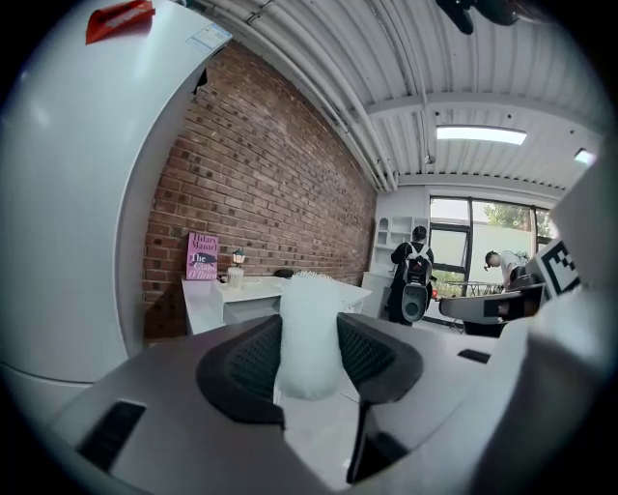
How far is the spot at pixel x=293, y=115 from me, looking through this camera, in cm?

Seen from the camera, the spot at pixel x=293, y=115 lies at a depth of 106 cm.

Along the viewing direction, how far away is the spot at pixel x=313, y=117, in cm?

The distance between the camera and the spot at pixel x=313, y=117 comes out to 126 cm.

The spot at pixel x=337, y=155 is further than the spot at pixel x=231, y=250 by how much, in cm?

The depth of the spot at pixel x=337, y=155 exceeds that of the spot at pixel x=231, y=250 by 83 cm.

